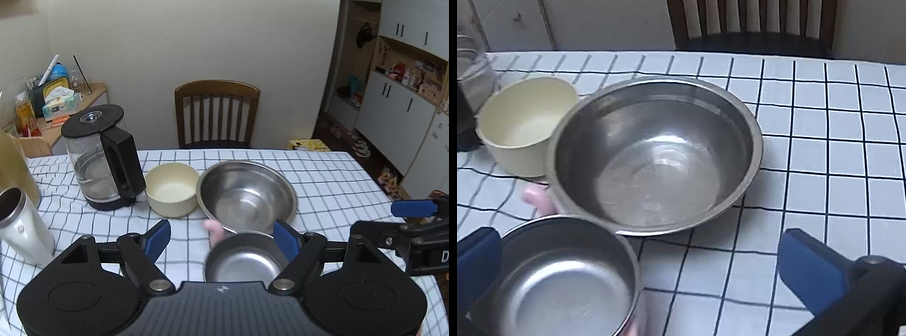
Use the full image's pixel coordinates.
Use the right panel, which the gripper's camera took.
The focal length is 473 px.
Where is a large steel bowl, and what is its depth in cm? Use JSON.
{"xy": [655, 154], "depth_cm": 47.2}
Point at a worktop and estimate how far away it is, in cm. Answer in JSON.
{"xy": [905, 136], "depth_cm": 43.2}
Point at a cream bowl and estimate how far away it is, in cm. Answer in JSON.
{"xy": [526, 123], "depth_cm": 52.7}
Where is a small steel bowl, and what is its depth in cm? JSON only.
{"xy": [567, 297], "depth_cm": 33.6}
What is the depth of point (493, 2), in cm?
110.5
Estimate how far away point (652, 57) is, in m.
0.602
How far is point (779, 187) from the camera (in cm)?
41.5
